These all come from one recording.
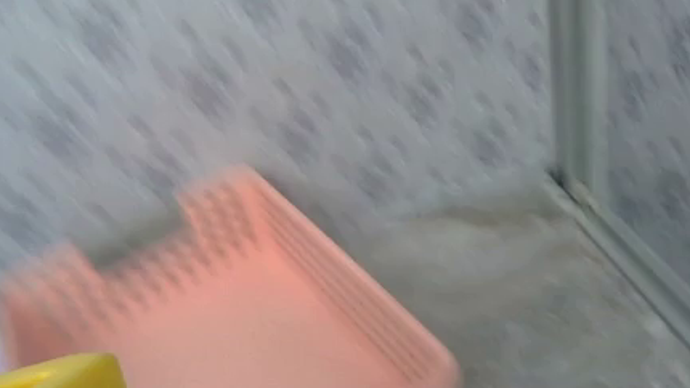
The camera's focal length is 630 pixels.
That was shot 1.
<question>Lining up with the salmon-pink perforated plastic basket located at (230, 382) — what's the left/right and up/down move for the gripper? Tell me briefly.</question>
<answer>Shift it 5.5 inches left and 10.9 inches down.</answer>
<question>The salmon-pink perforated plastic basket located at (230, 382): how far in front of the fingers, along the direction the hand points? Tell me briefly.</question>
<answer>10.3 inches forward.</answer>
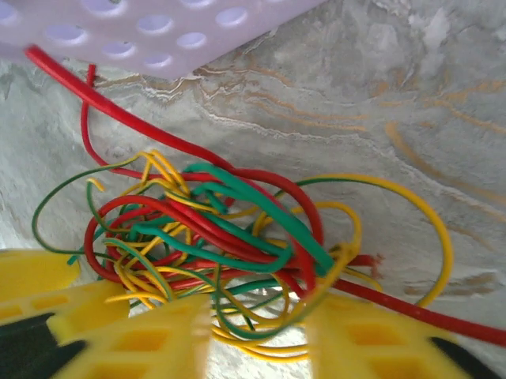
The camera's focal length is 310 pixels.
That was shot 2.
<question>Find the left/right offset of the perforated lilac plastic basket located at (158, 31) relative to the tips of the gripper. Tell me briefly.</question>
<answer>1.0 inches left to line up with the perforated lilac plastic basket located at (158, 31).</answer>
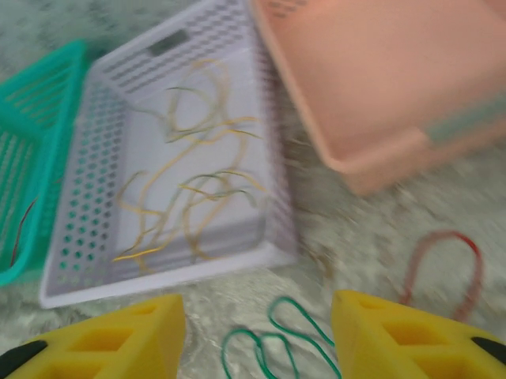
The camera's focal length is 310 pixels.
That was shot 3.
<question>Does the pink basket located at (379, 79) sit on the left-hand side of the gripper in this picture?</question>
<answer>No</answer>
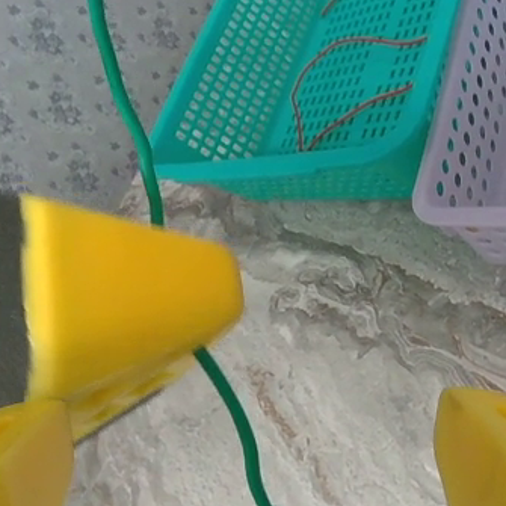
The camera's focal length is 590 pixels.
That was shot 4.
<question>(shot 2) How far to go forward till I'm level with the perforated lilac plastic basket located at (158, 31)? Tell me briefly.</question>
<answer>It's 0.9 inches.</answer>
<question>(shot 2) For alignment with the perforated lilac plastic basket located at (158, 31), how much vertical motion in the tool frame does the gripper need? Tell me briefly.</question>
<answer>About 3.0 inches up.</answer>
